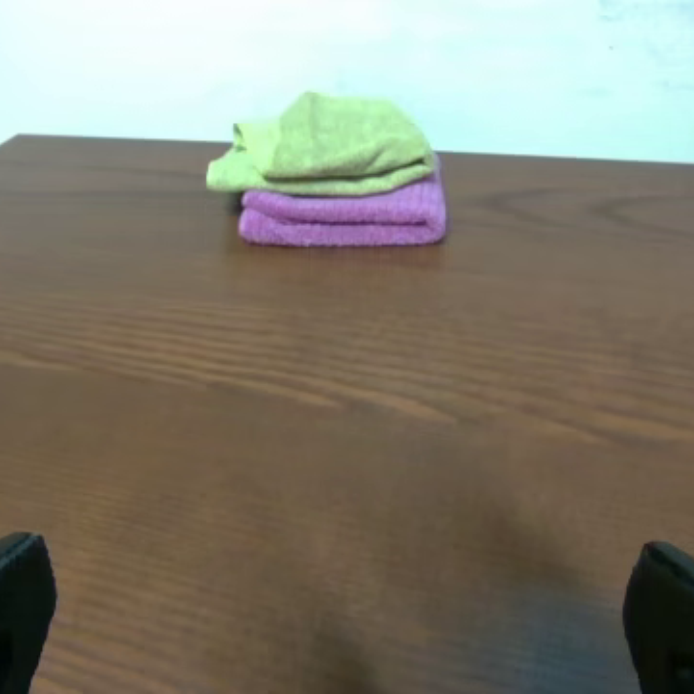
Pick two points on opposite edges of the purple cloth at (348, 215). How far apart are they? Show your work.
Real size ≈ 14.8 cm
Opposite edges: (239, 226), (444, 207)
Apparent size = sqrt((444 - 239)^2 + (226 - 207)^2) = 206 px
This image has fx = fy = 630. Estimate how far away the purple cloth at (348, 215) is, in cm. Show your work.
Distance from the camera = focal length * real size / apparent size = 630 * 14.8 / 206 = 45.3 cm
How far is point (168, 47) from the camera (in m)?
0.606
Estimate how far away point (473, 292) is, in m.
0.408
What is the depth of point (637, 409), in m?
0.320
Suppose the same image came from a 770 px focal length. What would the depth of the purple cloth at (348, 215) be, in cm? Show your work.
Distance from the camera = focal length * real size / apparent size = 770 * 14.8 / 206 = 55.3 cm
